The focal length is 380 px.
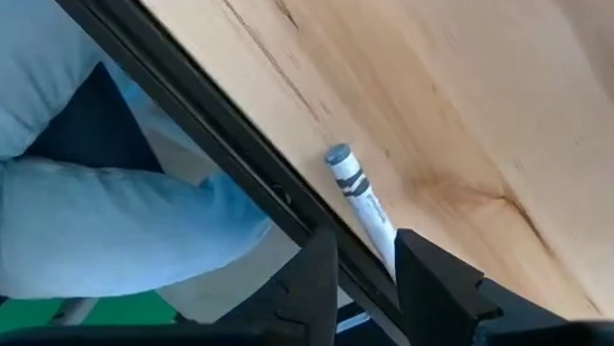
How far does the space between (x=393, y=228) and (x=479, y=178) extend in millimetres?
32

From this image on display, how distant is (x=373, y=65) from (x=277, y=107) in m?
0.032

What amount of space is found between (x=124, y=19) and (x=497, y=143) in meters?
0.112

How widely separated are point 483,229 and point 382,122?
4.7 centimetres

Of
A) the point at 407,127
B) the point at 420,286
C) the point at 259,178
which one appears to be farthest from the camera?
the point at 259,178

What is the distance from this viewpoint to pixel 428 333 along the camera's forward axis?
77 millimetres

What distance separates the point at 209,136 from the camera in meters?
0.127

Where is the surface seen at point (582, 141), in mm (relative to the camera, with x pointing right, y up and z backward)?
(72, 8, -94)

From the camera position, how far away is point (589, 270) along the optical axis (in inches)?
4.38

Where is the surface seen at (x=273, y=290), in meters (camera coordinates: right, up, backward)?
(-0.006, -0.021, -0.069)

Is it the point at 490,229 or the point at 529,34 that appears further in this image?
the point at 490,229

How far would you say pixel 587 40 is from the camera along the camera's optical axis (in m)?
0.083

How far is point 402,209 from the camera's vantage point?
120 mm

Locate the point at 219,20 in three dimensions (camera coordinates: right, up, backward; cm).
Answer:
(-2.4, 4.2, -10.7)

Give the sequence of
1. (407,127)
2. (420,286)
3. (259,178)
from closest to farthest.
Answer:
1. (420,286)
2. (407,127)
3. (259,178)

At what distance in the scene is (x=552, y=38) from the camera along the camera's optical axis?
0.278 feet

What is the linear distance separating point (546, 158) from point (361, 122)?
5.2 cm

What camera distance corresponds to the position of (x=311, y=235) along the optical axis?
0.446 ft

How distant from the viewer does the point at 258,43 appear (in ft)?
0.353

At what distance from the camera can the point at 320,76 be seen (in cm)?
10.7

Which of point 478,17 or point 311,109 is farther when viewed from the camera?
point 311,109

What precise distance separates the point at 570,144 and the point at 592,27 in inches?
1.16

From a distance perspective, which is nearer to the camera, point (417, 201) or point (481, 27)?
point (481, 27)
